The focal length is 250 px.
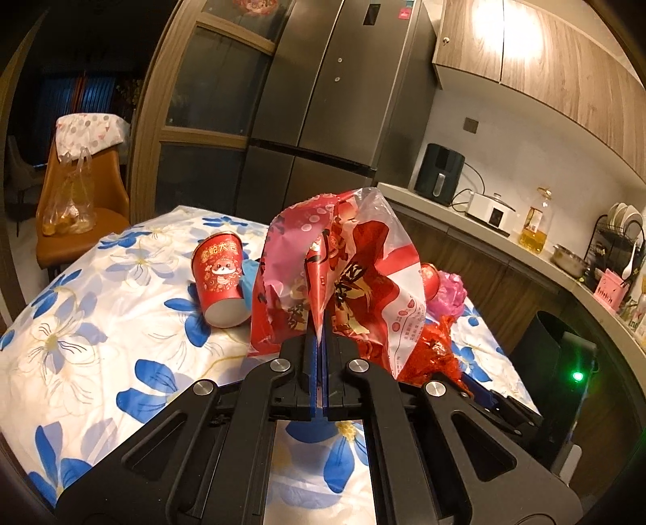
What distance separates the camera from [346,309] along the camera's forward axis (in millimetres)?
138

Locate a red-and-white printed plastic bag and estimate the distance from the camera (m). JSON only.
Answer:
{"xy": [343, 279], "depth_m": 0.140}

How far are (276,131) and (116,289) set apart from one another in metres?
1.062

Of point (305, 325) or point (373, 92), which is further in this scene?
point (373, 92)

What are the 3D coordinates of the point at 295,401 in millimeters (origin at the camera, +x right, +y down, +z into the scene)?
(-8, 46, 69)

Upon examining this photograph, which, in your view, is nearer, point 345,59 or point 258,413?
point 258,413

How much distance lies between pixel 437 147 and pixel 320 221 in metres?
1.250

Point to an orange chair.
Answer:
(106, 181)

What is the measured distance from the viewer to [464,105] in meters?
1.113

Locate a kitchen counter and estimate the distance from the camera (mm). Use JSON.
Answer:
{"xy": [485, 234], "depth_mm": 785}

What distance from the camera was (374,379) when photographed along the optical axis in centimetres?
7.2

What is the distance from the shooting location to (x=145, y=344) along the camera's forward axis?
17.4cm

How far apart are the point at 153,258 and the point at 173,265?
0.036 m

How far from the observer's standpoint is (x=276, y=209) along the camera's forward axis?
1.145 m

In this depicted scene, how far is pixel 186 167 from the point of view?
1.013 metres

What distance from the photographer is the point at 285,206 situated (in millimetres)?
1110

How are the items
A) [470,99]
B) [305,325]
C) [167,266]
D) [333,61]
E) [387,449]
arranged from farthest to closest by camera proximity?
[470,99]
[333,61]
[167,266]
[305,325]
[387,449]

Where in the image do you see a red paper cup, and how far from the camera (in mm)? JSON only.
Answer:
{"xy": [220, 279], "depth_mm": 221}

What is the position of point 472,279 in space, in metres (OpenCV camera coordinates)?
(0.613, 0.089, 0.853)

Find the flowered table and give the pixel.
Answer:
[101, 323]

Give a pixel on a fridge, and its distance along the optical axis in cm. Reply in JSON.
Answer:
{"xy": [323, 101], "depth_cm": 89.4}

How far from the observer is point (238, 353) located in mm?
212

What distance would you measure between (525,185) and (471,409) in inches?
62.25
